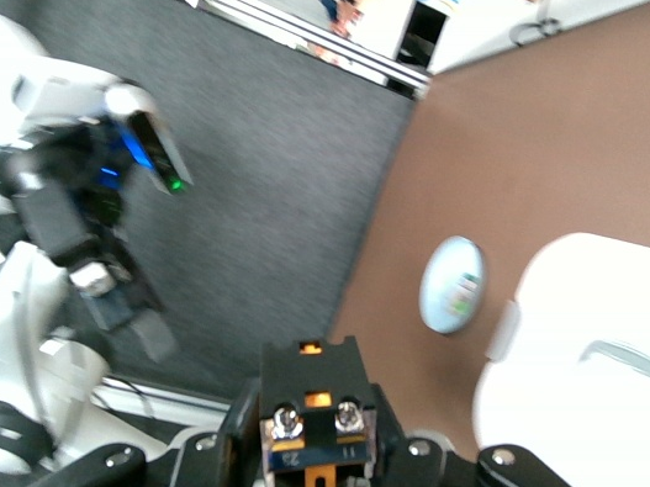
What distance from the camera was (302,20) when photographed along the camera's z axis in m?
1.374

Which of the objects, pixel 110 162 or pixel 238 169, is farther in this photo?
pixel 238 169

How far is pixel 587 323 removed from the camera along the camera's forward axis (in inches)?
14.91

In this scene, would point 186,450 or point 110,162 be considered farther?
point 110,162

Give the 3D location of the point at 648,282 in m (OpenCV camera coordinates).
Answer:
(0.238, 0.029, 0.338)

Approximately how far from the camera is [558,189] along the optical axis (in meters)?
0.711

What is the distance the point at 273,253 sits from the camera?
153.3cm

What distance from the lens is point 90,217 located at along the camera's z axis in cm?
33.5

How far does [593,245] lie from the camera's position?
15.70 inches

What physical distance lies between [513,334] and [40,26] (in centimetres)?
144.9

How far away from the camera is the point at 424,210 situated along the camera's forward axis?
3.808 feet

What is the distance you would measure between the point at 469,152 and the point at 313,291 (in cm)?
73.7

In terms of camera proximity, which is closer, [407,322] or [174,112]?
[407,322]

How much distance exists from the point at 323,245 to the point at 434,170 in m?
0.505

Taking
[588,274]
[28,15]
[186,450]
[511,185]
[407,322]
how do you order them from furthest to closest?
[28,15] → [407,322] → [511,185] → [588,274] → [186,450]

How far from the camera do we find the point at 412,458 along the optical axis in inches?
4.41

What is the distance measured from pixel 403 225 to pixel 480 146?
1.103 ft

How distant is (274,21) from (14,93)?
1.170 metres

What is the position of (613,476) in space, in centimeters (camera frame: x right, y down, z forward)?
(20.1, 16.3, 32.2)

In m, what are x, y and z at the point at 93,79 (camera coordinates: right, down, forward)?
(-0.158, -0.112, 0.330)

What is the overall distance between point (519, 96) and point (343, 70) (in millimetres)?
705

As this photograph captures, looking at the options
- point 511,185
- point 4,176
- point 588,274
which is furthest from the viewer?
point 511,185

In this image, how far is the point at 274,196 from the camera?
1.507 metres
